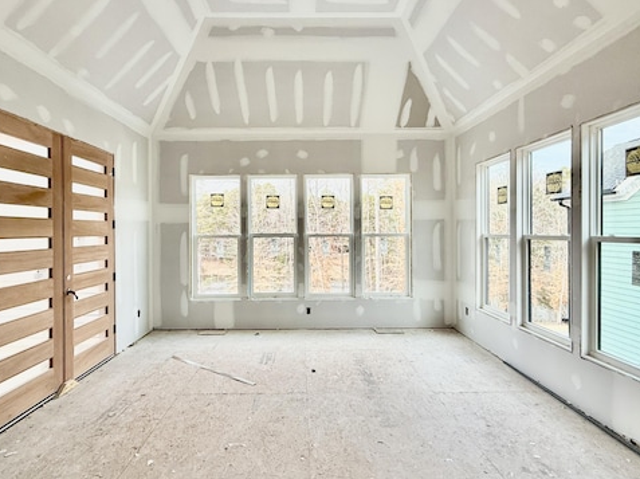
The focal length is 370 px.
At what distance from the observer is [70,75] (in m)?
3.28

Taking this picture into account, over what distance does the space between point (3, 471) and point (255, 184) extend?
4.00 metres

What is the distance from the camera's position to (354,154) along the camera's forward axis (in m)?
5.40

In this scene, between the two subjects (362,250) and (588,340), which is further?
(362,250)

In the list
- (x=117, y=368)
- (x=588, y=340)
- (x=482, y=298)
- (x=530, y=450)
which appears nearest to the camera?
(x=530, y=450)

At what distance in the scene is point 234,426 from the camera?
2834mm

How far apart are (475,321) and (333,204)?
8.14 ft

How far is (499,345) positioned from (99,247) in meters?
4.63

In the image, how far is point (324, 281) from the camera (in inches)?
216

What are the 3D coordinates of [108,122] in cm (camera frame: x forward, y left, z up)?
(407, 246, 136)

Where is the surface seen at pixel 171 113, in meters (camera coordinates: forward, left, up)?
(4.97, 2.10, 1.78)

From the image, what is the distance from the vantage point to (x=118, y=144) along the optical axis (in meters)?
4.30

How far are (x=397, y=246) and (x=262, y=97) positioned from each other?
290cm

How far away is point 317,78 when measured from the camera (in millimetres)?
4703

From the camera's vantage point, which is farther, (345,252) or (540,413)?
(345,252)

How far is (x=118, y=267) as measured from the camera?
437cm

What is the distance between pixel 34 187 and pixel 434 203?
4.82 metres

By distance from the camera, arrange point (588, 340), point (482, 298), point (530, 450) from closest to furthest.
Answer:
point (530, 450)
point (588, 340)
point (482, 298)

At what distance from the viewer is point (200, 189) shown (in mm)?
5376

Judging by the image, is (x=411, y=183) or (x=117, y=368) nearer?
(x=117, y=368)

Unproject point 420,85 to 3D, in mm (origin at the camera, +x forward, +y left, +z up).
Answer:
(4911, -1349, 2095)

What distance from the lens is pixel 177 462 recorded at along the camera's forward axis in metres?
2.39

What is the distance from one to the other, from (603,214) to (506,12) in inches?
73.4
